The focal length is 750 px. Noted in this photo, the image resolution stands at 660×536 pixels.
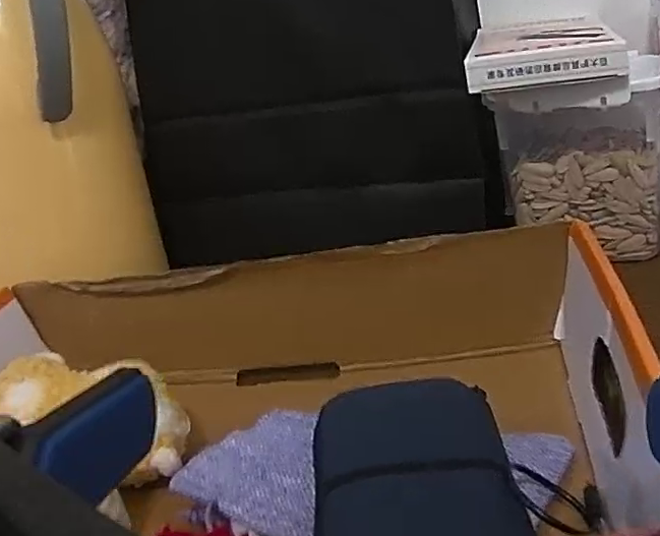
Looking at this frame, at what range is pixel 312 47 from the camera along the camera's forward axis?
1.649 ft

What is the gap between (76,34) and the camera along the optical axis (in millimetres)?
443

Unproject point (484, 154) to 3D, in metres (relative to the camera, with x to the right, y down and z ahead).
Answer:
(0.102, -0.075, 0.490)

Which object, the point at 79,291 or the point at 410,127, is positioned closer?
the point at 79,291

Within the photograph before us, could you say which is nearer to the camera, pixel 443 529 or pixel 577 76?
pixel 443 529

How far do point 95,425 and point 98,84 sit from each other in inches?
15.13

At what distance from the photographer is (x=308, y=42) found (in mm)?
502

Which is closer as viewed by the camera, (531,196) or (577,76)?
(577,76)

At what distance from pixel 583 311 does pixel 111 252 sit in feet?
0.97

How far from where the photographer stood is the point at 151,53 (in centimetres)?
54.3

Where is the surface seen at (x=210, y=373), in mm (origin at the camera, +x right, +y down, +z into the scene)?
(-68, 60, 426)

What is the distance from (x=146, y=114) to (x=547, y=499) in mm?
420

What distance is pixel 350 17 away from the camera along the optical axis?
485mm

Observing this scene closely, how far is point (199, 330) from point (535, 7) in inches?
14.00

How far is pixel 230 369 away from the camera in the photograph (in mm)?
424

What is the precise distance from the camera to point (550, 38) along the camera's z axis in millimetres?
444

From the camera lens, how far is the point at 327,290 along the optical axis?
394 mm
